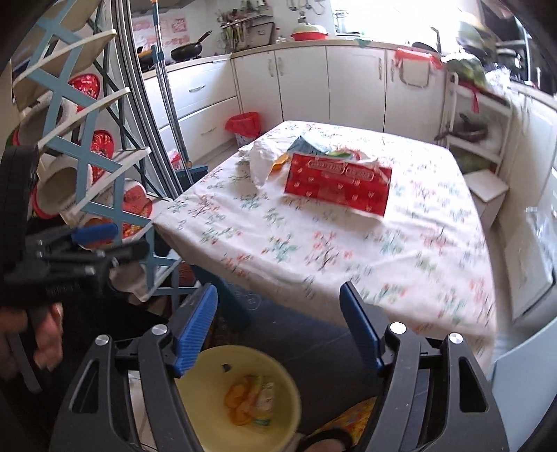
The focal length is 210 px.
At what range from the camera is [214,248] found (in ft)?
0.819

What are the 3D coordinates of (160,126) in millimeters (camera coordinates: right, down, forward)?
(-698, -632, 1015)

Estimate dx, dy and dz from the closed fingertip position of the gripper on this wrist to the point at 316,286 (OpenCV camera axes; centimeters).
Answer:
(3.5, 1.5, 7.0)

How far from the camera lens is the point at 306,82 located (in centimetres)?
114.7

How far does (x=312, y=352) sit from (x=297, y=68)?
4.996 ft

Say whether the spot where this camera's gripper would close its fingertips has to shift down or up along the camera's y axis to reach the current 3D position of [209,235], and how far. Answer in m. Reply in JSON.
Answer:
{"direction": "up", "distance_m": 0.034}

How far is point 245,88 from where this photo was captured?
4.473 ft

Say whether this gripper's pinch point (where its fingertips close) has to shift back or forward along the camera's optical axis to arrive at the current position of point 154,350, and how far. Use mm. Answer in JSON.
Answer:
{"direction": "back", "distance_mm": 69}

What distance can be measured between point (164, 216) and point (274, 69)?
4.613 feet

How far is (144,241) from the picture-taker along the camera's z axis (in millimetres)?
152

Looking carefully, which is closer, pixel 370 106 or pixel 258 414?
pixel 258 414

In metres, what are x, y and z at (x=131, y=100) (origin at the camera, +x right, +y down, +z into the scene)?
(-0.458, -0.412, 0.451)

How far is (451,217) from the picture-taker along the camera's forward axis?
0.784ft

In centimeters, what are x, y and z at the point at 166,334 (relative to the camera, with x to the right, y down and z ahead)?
(-4.5, 4.0, 7.0)

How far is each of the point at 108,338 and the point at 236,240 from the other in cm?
20.2

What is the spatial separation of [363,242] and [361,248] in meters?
0.010

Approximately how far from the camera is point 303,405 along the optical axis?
1.353 feet

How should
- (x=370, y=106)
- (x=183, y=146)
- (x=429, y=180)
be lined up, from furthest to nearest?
(x=370, y=106), (x=183, y=146), (x=429, y=180)

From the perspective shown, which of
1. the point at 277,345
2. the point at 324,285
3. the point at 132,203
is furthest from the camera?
the point at 277,345

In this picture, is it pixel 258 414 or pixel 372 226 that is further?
pixel 258 414

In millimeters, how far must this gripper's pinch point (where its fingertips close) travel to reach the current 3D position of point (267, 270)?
92

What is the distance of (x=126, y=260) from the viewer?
0.429ft

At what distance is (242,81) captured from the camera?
1.322 meters

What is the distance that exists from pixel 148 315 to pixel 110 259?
0.354 m

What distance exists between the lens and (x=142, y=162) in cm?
47.9

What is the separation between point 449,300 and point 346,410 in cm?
44.4

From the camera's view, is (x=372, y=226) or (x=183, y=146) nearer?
(x=372, y=226)
